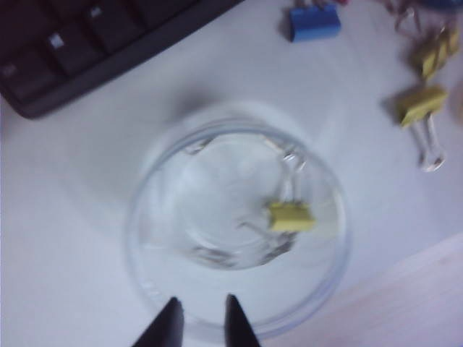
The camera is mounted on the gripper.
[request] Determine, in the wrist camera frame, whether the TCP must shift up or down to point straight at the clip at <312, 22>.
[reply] up
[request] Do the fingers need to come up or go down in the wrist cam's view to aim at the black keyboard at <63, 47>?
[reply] up
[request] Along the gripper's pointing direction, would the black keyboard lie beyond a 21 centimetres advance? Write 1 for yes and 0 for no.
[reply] 0
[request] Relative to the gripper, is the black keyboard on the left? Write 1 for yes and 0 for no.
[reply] 1
